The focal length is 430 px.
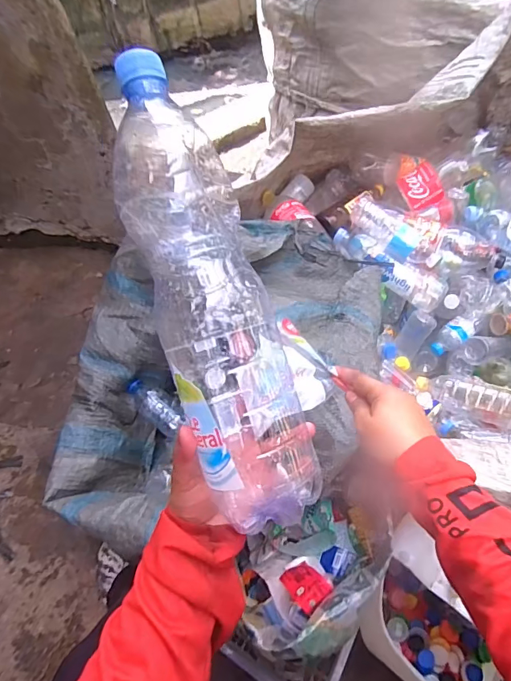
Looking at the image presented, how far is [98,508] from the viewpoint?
2.098 ft

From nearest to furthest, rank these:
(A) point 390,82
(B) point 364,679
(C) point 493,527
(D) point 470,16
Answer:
(C) point 493,527 → (B) point 364,679 → (D) point 470,16 → (A) point 390,82

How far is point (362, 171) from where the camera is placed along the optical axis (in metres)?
1.100

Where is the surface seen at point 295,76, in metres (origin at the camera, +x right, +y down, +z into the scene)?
(0.153, -0.930, 1.539)

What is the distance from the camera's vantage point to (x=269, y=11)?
1.505 meters

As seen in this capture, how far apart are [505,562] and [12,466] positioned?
0.953 metres

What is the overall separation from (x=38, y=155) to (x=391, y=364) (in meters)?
1.420

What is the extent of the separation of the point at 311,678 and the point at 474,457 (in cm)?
56.9

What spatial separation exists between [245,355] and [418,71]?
1.279 meters

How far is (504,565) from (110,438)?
66.5 cm

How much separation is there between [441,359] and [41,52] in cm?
137.0

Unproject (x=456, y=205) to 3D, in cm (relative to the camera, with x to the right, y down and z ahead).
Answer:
(49.6, -32.8, 101.6)

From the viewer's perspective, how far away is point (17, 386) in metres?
1.464

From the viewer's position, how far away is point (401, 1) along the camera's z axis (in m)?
1.134

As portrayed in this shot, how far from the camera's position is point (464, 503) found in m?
0.313

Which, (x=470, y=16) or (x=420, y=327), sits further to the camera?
(x=470, y=16)

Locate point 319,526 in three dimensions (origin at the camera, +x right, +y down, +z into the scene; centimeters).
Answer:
(10.9, 30.5, 68.2)

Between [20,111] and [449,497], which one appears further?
[20,111]

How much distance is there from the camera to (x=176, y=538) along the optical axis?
32.8cm

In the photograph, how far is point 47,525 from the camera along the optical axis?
852 millimetres

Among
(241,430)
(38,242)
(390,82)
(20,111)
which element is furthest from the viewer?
(38,242)

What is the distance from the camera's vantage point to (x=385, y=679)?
0.784 metres

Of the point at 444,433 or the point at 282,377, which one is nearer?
the point at 282,377
